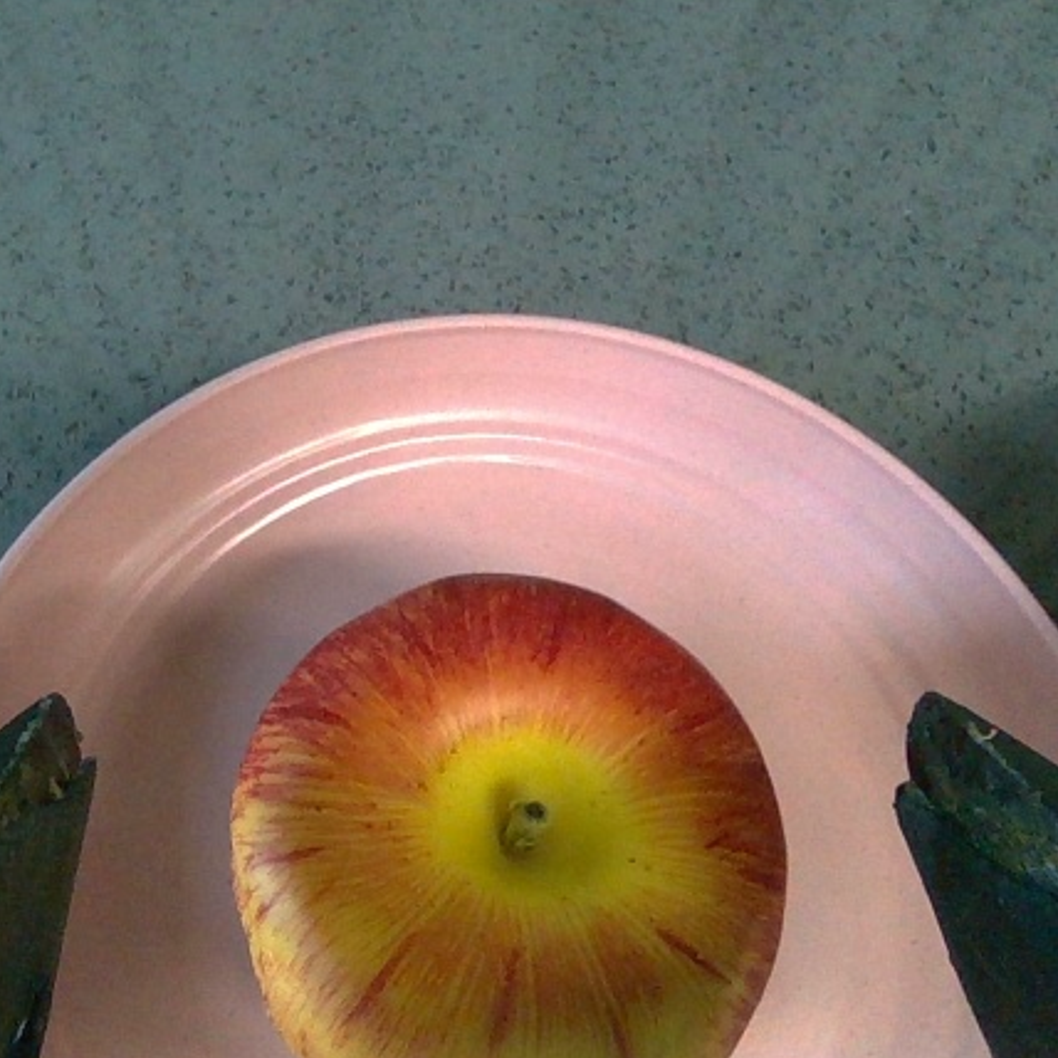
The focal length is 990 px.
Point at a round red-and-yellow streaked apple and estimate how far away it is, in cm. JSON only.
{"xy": [505, 826], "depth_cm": 11.1}
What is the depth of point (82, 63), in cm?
28.0
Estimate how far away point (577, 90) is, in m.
0.279
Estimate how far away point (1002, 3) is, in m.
0.303
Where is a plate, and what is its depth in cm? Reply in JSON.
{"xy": [364, 463], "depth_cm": 19.7}
